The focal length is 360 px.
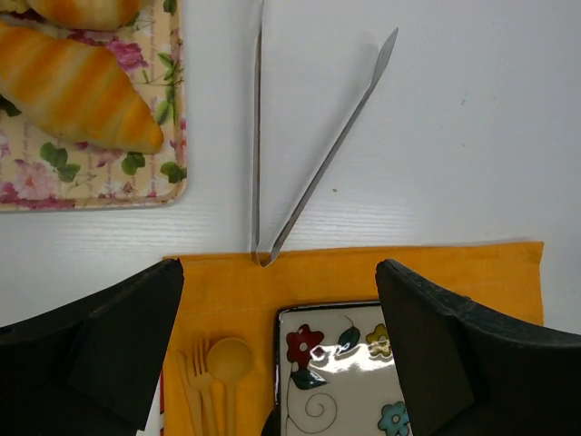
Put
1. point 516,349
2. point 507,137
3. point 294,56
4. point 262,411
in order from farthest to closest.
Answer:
1. point 507,137
2. point 294,56
3. point 262,411
4. point 516,349

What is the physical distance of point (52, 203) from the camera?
0.291 meters

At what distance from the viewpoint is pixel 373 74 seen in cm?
37.7

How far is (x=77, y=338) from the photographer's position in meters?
0.077

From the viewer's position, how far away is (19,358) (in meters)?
0.061

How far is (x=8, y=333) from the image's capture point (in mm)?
75

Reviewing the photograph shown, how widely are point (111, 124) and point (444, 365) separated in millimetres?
281

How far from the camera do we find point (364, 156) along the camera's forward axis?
0.369 m

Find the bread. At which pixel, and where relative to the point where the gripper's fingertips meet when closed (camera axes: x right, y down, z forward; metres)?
[76,87], offset (-0.152, -0.115, 0.106)

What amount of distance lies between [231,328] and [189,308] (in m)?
0.042

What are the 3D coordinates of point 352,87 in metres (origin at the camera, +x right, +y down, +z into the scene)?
(0.062, -0.141, 0.370)

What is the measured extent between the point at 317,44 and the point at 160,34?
0.153 m

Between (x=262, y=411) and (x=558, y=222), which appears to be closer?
(x=262, y=411)

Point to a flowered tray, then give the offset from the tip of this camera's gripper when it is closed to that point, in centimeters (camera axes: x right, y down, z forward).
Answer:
[136,181], offset (-13.2, -5.3, 16.2)

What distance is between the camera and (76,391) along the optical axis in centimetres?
7.7

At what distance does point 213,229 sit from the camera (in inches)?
12.90

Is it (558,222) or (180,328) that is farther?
(558,222)

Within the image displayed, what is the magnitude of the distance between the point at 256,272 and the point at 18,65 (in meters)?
0.236

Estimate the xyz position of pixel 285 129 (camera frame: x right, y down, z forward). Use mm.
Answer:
(-7, -92, 349)
